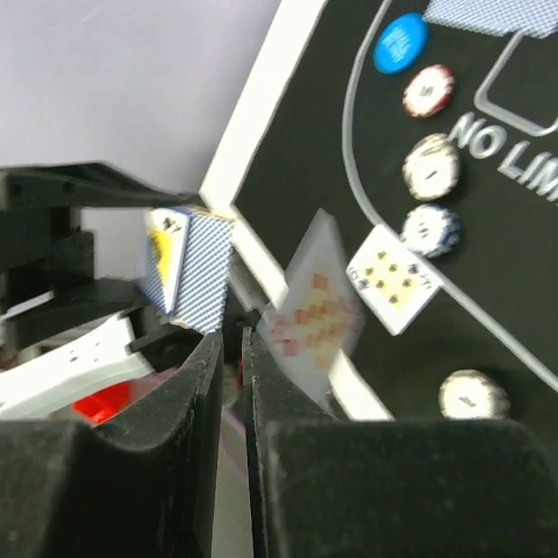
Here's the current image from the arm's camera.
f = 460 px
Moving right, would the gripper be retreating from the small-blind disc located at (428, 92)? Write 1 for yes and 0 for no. 0
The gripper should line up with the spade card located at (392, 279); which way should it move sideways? right
